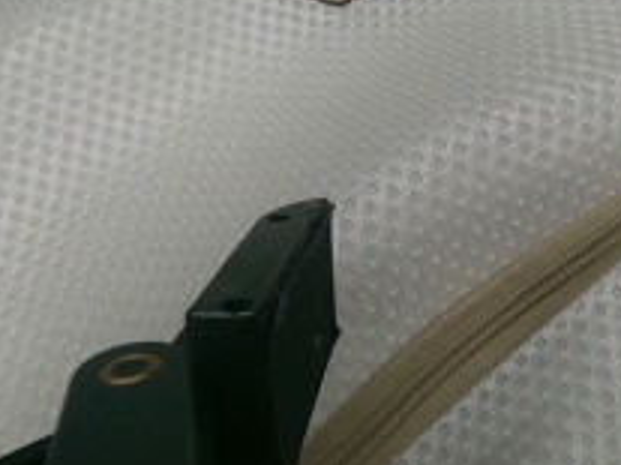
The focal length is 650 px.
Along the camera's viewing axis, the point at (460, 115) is fourteen centimetres out.
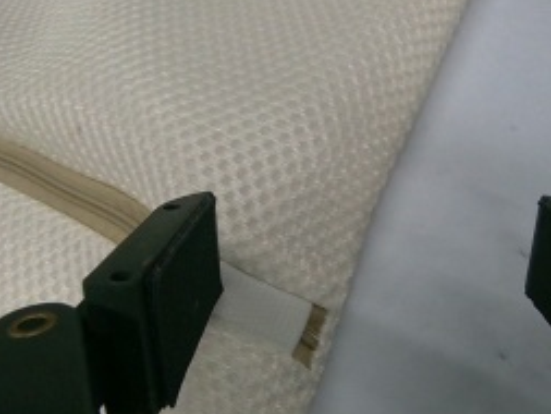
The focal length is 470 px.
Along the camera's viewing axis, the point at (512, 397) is eleven centimetres out.
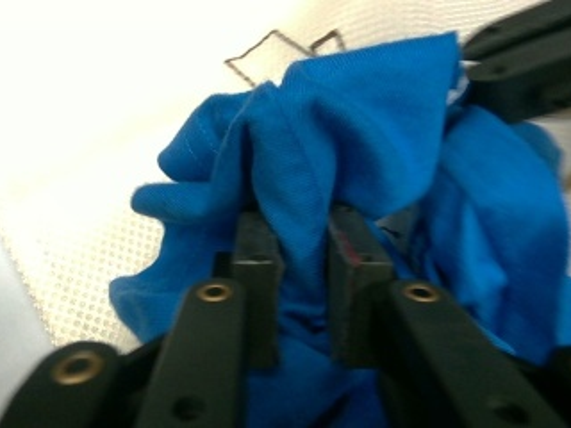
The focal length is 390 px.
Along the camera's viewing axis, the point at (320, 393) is nine centimetres out.
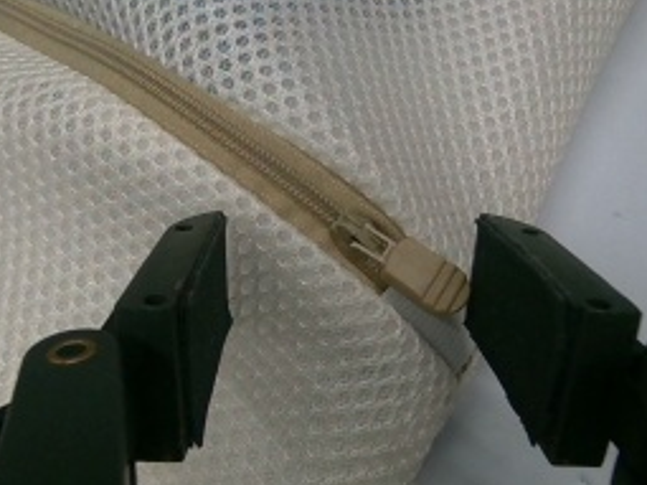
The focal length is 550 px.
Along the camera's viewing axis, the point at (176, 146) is twelve centimetres out.
